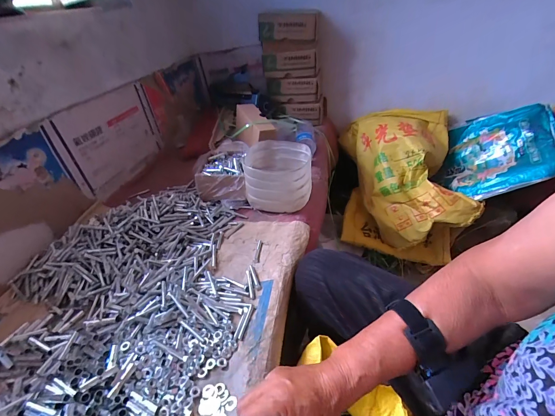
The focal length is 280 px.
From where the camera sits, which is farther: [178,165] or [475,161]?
[475,161]

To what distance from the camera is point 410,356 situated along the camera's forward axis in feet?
1.027

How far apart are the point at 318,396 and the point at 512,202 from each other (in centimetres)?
114.7

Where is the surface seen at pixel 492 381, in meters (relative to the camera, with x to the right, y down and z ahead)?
(0.250, 0.202, 0.328)

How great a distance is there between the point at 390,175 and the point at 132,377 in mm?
843

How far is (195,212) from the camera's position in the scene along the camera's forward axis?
64.2cm

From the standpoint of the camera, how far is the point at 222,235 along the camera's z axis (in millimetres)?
624

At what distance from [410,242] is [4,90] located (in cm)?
106.5

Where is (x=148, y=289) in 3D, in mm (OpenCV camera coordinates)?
(-220, 139, 481)

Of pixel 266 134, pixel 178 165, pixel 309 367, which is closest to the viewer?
pixel 309 367

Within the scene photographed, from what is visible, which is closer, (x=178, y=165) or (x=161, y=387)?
(x=161, y=387)

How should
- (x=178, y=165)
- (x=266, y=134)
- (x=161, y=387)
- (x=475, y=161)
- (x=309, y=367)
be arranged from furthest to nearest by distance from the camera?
(x=475, y=161), (x=178, y=165), (x=266, y=134), (x=161, y=387), (x=309, y=367)

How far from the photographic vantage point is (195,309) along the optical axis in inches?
17.48

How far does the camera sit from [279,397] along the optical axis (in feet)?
0.935

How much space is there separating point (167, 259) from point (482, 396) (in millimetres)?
534

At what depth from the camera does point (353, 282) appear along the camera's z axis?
453mm

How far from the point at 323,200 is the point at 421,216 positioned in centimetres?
36.4

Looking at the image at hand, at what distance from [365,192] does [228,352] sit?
0.771 metres

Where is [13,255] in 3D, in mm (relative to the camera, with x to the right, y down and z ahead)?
(-511, 91, 544)

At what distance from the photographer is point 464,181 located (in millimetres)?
901

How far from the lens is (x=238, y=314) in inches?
18.21

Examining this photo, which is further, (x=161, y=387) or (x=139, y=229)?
(x=139, y=229)

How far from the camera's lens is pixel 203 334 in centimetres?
43.1
